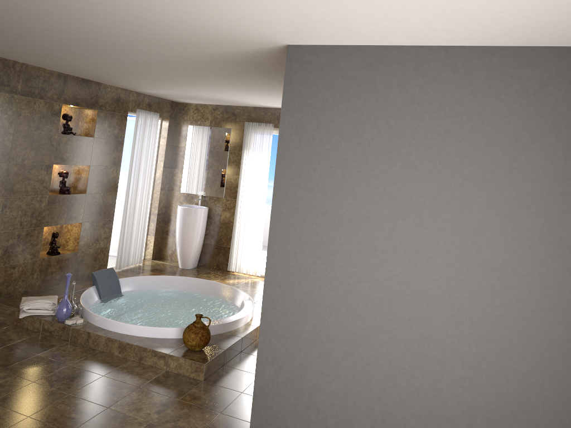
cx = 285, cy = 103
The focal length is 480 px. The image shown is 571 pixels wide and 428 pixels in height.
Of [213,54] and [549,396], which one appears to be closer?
[549,396]

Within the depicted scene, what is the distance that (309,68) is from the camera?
3097mm

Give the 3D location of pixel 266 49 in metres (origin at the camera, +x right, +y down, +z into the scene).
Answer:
(-0.14, -0.38, 3.39)

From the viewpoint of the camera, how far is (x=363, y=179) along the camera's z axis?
2.88m

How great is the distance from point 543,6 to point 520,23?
0.25 m

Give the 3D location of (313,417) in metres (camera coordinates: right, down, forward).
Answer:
(0.16, 1.81, 2.78)

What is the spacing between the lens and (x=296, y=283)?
2.93 m

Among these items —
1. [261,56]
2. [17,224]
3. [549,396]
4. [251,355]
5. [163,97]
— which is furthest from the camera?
[163,97]

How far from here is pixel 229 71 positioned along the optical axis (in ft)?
14.5

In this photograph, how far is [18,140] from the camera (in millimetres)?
5143

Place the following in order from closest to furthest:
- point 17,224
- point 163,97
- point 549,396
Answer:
point 549,396
point 17,224
point 163,97

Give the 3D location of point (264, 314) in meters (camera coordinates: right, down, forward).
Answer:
(-0.13, 1.30, 2.97)

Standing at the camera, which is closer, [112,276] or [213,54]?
[213,54]

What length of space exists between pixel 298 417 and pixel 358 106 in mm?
1859

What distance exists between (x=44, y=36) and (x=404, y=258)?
3.02 meters

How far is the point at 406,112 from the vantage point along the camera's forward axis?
2.84 m

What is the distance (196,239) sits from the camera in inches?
279

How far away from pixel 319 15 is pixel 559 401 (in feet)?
7.42

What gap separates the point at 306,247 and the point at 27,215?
3807 mm

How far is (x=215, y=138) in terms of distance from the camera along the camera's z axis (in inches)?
298

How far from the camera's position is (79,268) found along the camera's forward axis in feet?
19.9

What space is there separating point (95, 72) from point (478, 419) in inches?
183
